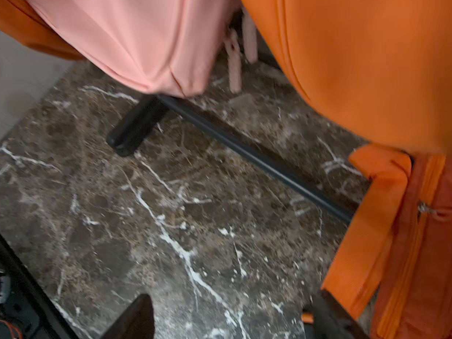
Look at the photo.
Since the pink bag near [143, 7] won't move, the orange strap near [354, 274] must go to the left in the image to meet it.
the on-screen vertical direction for getting the orange strap near [354, 274] to the pink bag near [143, 7] is up
